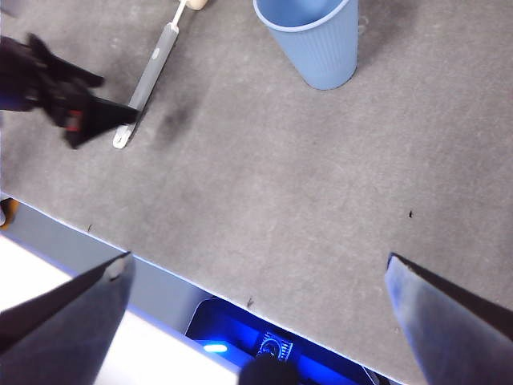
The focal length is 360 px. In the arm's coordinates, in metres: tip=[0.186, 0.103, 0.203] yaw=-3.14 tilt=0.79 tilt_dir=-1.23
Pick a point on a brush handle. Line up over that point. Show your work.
Brush handle: at (170, 34)
Where the gripper would land: (334, 301)
Offset right in the image ≈ -0.179 m
Offset up in the image ≈ 0.318 m
Image right, in the arm's axes = (cos(yaw), sin(yaw)) = (cos(-3.14), sin(-3.14)) = (-1.000, -0.002)
Image up, in the arm's axes = (-sin(yaw), cos(yaw)) = (0.002, -1.000)
Move = offset right * image right + offset up * image up = -0.179 * (-1.000, -0.002) + 0.318 * (0.002, -1.000) = (0.180, -0.318) m
Target = tip + move = (0.186, 0.103) + (0.180, -0.318) = (0.366, -0.215) m
Length of the move = sqrt(0.180^2 + (-0.318)^2) = 0.365 m
Already lined up (within 0.02 m)? 0.365 >= 0.02, so no
